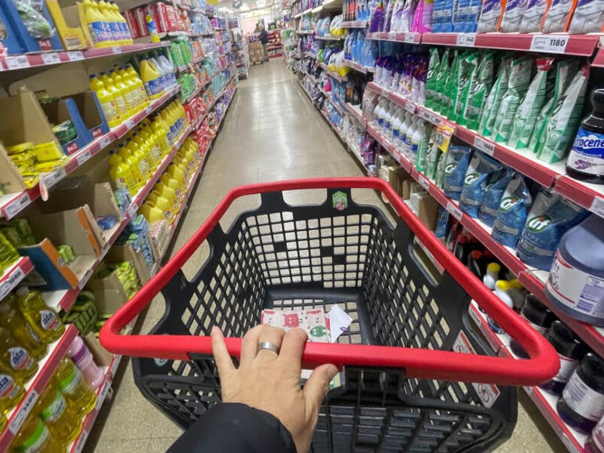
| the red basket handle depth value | 45.3 cm. |
